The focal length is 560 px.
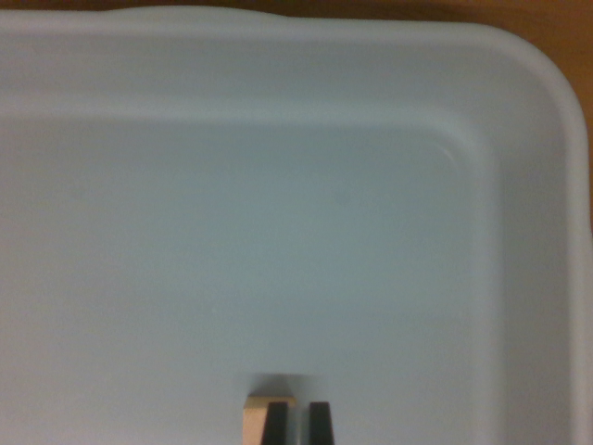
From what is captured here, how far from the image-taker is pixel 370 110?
0.533 m

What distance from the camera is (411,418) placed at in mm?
520

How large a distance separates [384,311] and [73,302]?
0.284 m

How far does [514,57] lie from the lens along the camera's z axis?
43.0 cm

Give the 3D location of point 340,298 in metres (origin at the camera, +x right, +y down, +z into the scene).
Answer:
(0.037, 0.065, 0.526)

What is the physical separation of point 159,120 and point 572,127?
1.153ft

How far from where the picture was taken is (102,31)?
42.7 centimetres

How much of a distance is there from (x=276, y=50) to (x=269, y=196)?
13.8cm

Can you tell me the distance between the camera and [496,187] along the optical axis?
52.9 cm

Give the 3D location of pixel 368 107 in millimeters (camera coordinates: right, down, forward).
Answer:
(64, -114, 530)

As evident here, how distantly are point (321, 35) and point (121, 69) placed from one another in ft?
0.586

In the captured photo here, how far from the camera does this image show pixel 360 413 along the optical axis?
51.9 centimetres

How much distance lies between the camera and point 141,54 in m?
0.460

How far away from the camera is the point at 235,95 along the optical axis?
20.55 inches

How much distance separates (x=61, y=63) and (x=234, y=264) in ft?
0.741

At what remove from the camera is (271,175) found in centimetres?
53.2

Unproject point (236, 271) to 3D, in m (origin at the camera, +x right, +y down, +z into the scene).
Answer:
(-0.059, 0.039, 0.525)

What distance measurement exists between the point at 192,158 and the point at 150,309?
14.5 centimetres
